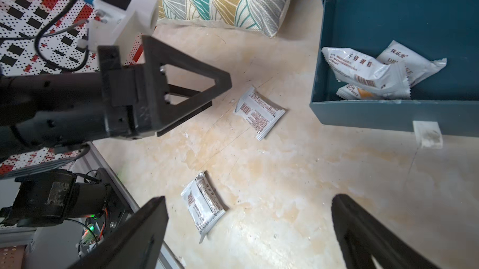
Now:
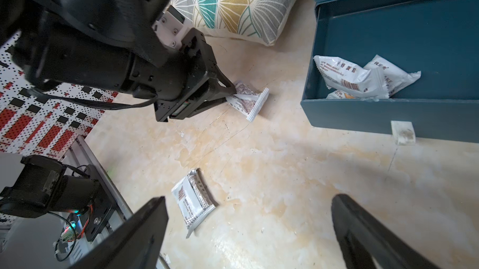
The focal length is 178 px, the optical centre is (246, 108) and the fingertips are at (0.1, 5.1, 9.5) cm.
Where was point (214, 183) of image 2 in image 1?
[223, 186]
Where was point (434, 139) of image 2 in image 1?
[463, 136]
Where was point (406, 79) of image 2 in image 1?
[429, 68]
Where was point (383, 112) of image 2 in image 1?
[405, 113]
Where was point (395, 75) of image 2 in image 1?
[415, 64]
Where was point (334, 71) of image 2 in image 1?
[346, 65]
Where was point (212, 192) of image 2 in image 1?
[222, 196]
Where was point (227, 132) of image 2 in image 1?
[232, 132]
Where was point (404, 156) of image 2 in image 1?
[427, 156]
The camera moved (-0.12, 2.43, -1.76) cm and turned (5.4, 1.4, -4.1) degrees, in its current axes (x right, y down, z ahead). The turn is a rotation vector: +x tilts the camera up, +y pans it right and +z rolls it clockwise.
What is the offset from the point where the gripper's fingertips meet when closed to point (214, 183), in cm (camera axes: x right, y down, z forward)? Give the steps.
Same point in image 1: (223, 186)
Lens distortion: small
Without the rotation = (223, 186) rotated by (-5.4, -1.4, 4.1) degrees = (211, 205)
Shift in y = 205 - 183 = 22 px
Pixels from centre = 205 - 108 = 97 px
Depth = (focal length * move down - pixels from centre * move ahead) / shift = (178 * 2.43 - 97 * (-1.76)) / 22 = (432.54 - (-170.72)) / 22 = 603.26 / 22 = 27.4 cm
Right of the camera ~ -4.9 cm
Down from the camera ~ 10.7 cm
Offset = (right, down, depth) - fingertips = (-4.9, 10.7, 27.4) - (0.1, 5.1, 9.5) = (-5.0, 5.6, 17.9) cm
Between the fingers? no
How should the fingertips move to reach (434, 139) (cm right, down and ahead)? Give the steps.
Same point in image 1: (463, 136)
Lens distortion: small
Without the rotation = (463, 136) rotated by (-5.4, -1.4, 4.1) degrees = (454, 168)
Shift in y = 168 - 139 = 29 px
Pixels from centre = 168 - 108 = 60 px
Depth = (focal length * move down - pixels from centre * move ahead) / shift = (178 * 2.43 - 60 * (-1.76)) / 29 = (432.54 - (-105.6)) / 29 = 538.14 / 29 = 18.6 cm
Right of the camera ~ 19.6 cm
Down from the camera ~ 3.0 cm
Offset = (right, down, depth) - fingertips = (19.6, 3.0, 18.6) - (0.1, 5.1, 9.5) = (19.5, -2.1, 9.1) cm
Between the fingers? no
